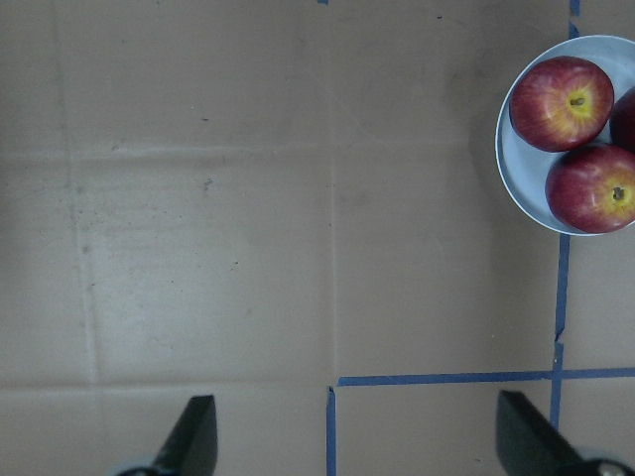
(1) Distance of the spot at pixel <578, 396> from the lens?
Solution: 48.5 centimeters.
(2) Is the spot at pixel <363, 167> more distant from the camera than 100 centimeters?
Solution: No.
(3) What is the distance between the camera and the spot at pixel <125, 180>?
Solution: 44.5 centimeters.
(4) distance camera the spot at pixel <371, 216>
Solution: 45.4 centimeters.
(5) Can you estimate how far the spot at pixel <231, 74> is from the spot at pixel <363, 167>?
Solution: 15.2 centimeters.
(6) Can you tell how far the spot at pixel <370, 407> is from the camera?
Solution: 48.3 centimeters.
